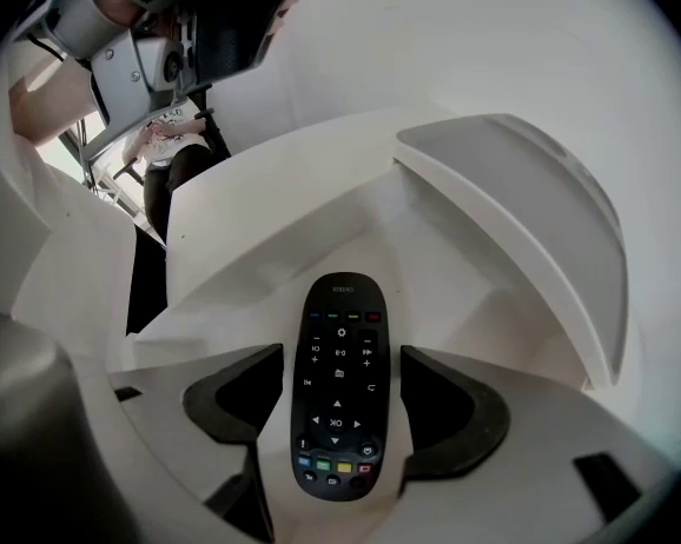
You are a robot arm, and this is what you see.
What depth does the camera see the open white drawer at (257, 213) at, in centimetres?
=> 17.3 centimetres
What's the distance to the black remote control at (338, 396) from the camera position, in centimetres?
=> 9.1 centimetres
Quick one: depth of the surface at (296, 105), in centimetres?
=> 87.2 centimetres
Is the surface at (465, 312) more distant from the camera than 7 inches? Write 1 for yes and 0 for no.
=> 0
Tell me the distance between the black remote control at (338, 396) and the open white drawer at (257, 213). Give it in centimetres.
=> 17.9 centimetres
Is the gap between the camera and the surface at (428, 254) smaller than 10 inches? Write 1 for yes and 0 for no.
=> 1
